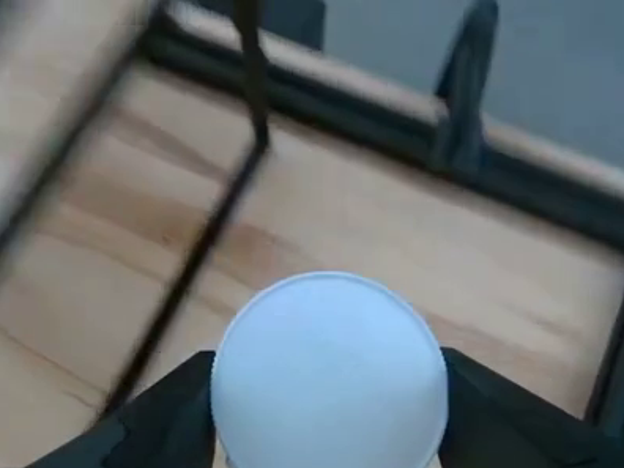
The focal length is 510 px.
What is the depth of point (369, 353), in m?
0.093
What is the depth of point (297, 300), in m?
0.097
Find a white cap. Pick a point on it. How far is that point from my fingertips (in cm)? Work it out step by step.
Where the fingertips would meet: pixel (317, 374), depth ≈ 10.9 cm
White cap: pixel (330, 371), depth ≈ 9.3 cm
Forward = object depth - fingertip depth = 9.3 - 10.9 = -1.6 cm
Right of the fingertips ≈ 0.1 cm
Down from the fingertips ≈ -0.3 cm
Distance = √(forward² + right² + down²) = √((-1.6)² + 0.1² + (-0.3)²) = 1.6 cm
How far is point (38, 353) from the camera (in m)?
0.265
